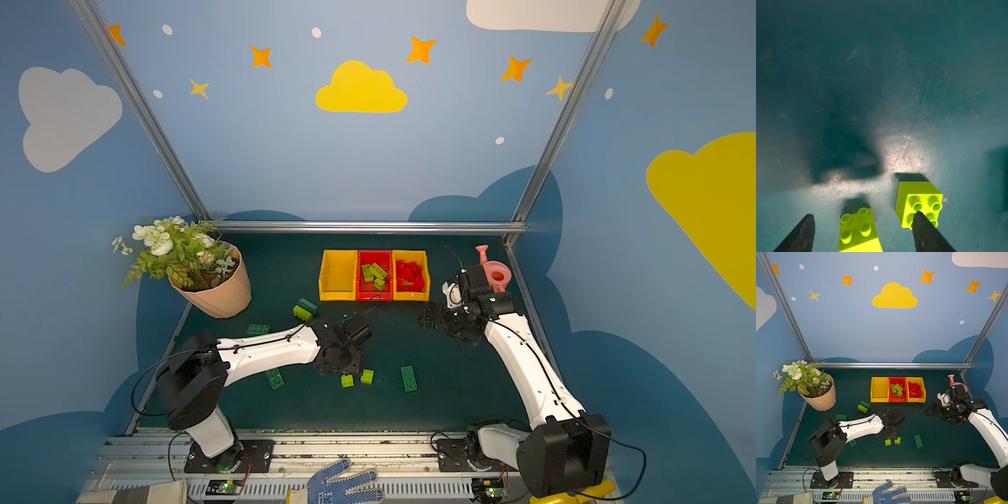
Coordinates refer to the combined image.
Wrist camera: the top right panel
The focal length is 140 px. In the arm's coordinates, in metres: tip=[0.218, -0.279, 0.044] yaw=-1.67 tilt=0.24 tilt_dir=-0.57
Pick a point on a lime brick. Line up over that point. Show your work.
Lime brick: pixel (858, 231)
Where the gripper would land: (856, 183)
Error right in the picture ≈ 0.000 m
Error up in the picture ≈ -0.028 m
Picture right, in the arm's axes = (cos(yaw), sin(yaw)) = (cos(-1.67), sin(-1.67)) = (-0.099, -0.995)
Picture up, in the arm's axes = (-sin(yaw), cos(yaw)) = (0.995, -0.099)
Move = error right × picture right + error up × picture up = 0.000 × (-0.099, -0.995) + (-0.028) × (0.995, -0.099) = (-0.028, 0.003) m
New position = tip + move = (0.218, -0.279) + (-0.028, 0.003) = (0.190, -0.276) m
Distance to move = √((-0.028)² + 0.003²) = 0.028 m
Lined up before the move (within 0.02 m)? 0.028 ≥ 0.02, so no
